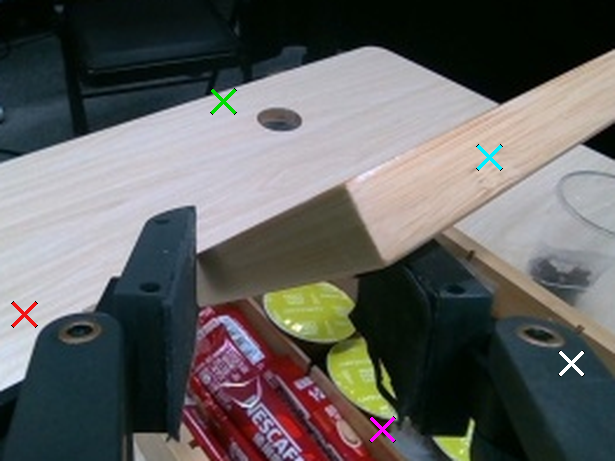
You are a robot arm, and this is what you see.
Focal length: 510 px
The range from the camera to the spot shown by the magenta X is 24.8 cm.
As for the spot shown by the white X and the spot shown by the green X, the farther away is the spot shown by the green X.
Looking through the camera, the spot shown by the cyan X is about 8.4 cm away.
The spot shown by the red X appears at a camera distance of 33.4 cm.
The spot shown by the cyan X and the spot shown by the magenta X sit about 19.5 cm from each other.
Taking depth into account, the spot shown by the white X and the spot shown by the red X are 35.5 cm apart.
